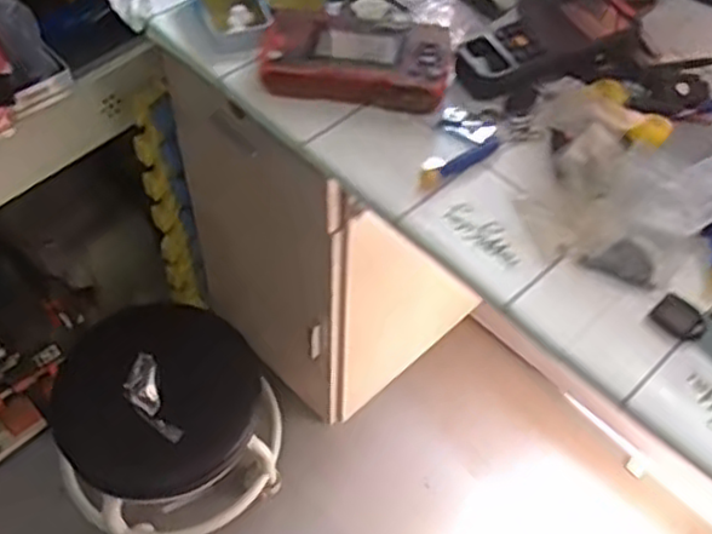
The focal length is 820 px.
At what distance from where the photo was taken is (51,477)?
4.103ft

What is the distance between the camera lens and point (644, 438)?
129.8 cm

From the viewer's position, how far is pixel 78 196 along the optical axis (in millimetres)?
1261

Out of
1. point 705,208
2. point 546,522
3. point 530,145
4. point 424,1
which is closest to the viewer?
point 705,208

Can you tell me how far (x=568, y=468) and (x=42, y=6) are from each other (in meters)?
1.018

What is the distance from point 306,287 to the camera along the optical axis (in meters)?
1.273

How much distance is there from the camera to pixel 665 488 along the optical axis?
1272 millimetres

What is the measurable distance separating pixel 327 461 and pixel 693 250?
797mm

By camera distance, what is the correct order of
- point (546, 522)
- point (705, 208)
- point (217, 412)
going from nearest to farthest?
point (705, 208) < point (217, 412) < point (546, 522)

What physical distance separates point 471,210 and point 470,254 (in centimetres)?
4.2

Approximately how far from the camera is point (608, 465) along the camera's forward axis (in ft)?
4.292

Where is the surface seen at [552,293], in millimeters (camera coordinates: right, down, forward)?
(156, 21, 648)

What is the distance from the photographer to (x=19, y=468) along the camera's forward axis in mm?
1251

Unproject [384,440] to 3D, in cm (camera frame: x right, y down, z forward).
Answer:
(4.6, 28.1, 132.7)

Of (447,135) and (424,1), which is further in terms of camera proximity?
(424,1)

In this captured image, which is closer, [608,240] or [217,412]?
[608,240]

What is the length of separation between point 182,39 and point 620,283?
492mm

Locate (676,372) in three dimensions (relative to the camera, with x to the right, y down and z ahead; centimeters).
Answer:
(23.7, 7.8, 60.8)

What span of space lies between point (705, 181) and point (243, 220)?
2.221ft

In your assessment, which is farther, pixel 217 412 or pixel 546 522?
pixel 546 522

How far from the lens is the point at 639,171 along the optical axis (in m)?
0.679

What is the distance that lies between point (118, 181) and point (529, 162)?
77.3 cm

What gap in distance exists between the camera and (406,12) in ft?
2.740
